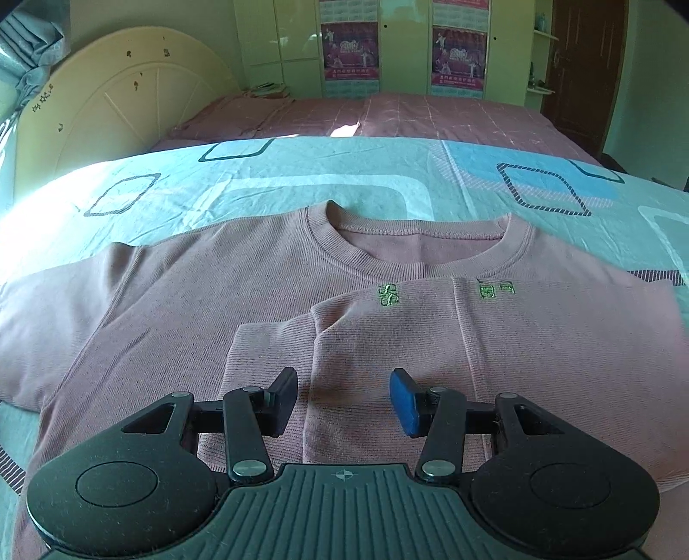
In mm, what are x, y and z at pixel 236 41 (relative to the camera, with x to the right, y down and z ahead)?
(-763, -1850, 1672)

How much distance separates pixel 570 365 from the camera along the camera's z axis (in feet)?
0.548

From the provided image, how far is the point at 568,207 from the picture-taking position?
11.48 inches

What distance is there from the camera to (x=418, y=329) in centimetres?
18.5

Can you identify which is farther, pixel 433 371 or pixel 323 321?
pixel 323 321

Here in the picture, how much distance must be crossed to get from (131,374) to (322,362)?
132 mm

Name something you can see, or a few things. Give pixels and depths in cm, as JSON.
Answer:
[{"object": "small pink long-sleeved shirt", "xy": [181, 302], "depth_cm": 22.1}, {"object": "cream headboard", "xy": [129, 99], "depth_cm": 92.7}]

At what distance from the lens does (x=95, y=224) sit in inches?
12.88

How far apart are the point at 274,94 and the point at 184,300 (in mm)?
2153

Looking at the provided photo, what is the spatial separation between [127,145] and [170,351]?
1.300 metres

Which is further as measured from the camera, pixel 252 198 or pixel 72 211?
pixel 72 211

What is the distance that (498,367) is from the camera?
168mm

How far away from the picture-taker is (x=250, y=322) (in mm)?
206

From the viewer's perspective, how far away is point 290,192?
1.060 ft

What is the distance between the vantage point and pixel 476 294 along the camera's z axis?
0.662 feet

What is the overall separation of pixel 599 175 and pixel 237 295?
20.62 inches

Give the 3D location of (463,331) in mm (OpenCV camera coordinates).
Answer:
(72, 20, 183)
